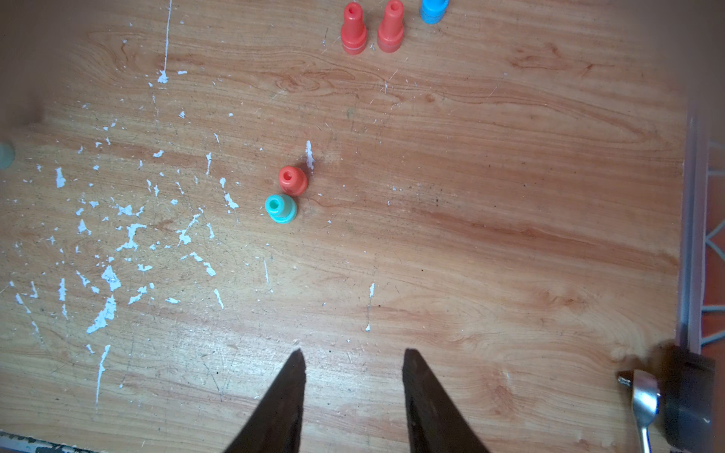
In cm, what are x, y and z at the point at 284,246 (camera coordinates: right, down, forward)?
(-6.9, 2.4, 25.1)

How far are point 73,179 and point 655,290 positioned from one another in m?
0.587

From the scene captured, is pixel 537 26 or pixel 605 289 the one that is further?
pixel 537 26

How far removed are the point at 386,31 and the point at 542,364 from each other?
1.096ft

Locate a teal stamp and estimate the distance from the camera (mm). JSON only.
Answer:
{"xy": [280, 208], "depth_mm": 220}

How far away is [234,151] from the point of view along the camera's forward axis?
10.21 inches

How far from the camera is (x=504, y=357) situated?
0.796ft

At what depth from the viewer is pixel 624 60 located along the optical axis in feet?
0.875

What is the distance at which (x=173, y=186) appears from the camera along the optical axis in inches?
10.09

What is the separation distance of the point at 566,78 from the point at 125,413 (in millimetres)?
536

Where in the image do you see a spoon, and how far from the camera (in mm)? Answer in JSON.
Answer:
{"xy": [645, 399], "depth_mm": 219}

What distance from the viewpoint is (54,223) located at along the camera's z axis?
253 mm

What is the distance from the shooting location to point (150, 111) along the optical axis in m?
0.263

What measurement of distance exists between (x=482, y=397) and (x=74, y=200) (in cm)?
43.8

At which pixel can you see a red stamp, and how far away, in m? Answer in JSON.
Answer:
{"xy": [292, 180], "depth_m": 0.221}

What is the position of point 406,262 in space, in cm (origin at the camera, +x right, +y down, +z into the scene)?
(5.0, 3.8, 25.0)

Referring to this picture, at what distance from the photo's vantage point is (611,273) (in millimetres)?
249

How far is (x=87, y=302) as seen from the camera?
0.811 ft

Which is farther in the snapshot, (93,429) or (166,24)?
(166,24)
